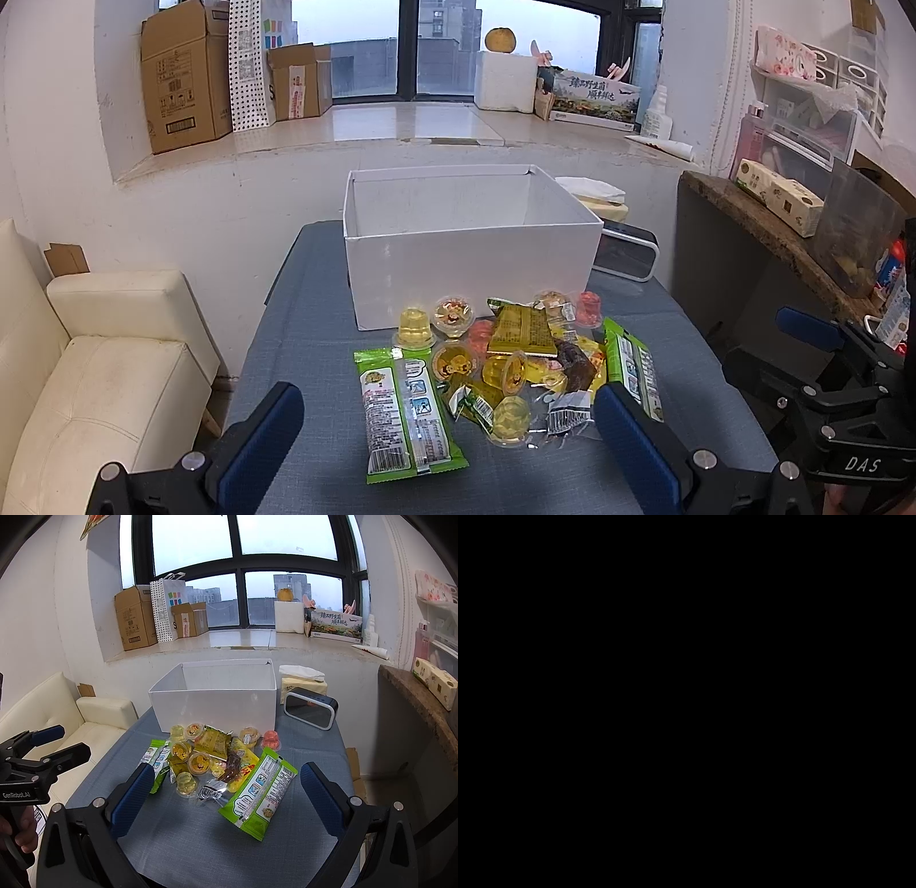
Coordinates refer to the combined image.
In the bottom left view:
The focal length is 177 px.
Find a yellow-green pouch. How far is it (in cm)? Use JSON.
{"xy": [213, 743], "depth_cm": 32.7}
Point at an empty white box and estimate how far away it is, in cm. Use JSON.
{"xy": [214, 698], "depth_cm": 35.2}
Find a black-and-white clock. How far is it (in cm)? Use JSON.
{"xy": [310, 709], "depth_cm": 38.5}
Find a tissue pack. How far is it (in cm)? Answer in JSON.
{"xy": [304, 680], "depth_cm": 44.0}
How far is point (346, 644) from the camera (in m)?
0.660
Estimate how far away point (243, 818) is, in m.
0.217
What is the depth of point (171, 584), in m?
0.806
